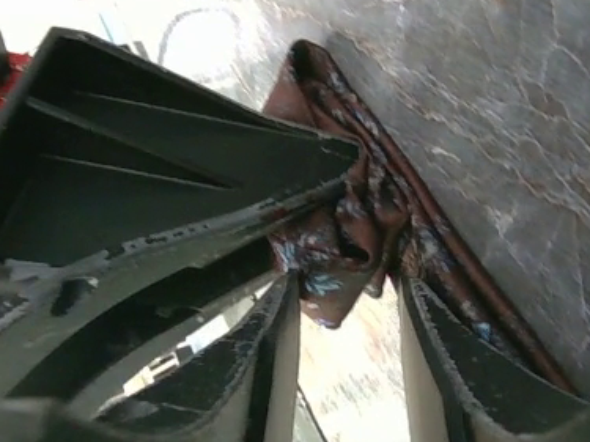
Checking: how far is the surface at x=531, y=397 from the surface at x=570, y=313?
=> roughly 0.043 m
How far is the surface at x=205, y=184 located from the surface at x=450, y=120?
=> About 0.057 m.
the depth at the surface at x=332, y=95?
=> Around 0.167 m.
I'd like the distance from the camera to the surface at x=197, y=147.
=> Roughly 0.149 m.
Compute the depth of the surface at x=205, y=184 in camera coordinates.
=> Roughly 0.143 m.
Estimate the real-world distance between the surface at x=271, y=250 and the surface at x=332, y=95.
=> Best guess: 0.045 m.
How far is the surface at x=531, y=397 from me, looking through this camera?
=> Roughly 0.075 m.
how much farther is the surface at x=271, y=250 compared to the surface at x=570, y=313
=> Depth difference is 0.056 m.
